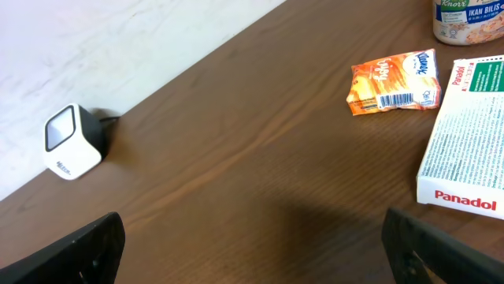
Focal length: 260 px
The gap between the jaw tips and the box at pixel (465, 142) is about 17 cm.
